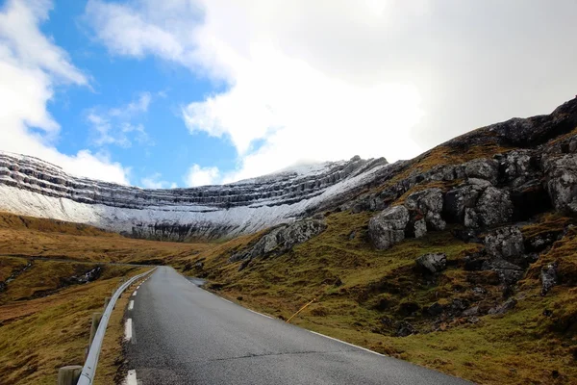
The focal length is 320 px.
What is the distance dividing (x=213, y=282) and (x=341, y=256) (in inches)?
765

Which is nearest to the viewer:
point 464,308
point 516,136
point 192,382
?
point 192,382

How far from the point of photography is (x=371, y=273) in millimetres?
30219

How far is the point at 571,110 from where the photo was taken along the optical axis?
5128 centimetres

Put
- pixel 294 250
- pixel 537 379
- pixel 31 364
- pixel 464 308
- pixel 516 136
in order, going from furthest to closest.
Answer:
1. pixel 516 136
2. pixel 294 250
3. pixel 464 308
4. pixel 31 364
5. pixel 537 379

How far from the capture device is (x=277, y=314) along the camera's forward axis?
21109 millimetres

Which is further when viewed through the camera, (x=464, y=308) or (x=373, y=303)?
(x=373, y=303)

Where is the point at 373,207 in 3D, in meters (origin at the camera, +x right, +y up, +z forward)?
(14.22, -2.49, 53.81)

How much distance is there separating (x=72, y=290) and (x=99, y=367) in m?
75.8

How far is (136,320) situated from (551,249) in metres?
25.2

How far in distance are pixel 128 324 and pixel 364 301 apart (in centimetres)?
1705

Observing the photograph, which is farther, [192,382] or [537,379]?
[537,379]

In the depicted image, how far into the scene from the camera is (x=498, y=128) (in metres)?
62.6

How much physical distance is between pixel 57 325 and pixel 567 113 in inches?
2759

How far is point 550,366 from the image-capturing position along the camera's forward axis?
1018cm

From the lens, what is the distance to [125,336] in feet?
39.0

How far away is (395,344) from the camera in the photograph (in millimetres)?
13898

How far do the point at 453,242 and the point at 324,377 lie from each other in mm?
29661

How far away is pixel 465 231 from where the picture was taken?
33.2 meters

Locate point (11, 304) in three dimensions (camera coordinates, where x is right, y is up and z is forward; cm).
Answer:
(-5605, -2263, 6506)

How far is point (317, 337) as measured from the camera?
13703 millimetres

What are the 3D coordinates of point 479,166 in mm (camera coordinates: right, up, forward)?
(25044, 3343, 42250)

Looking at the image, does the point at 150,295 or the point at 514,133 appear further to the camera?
the point at 514,133
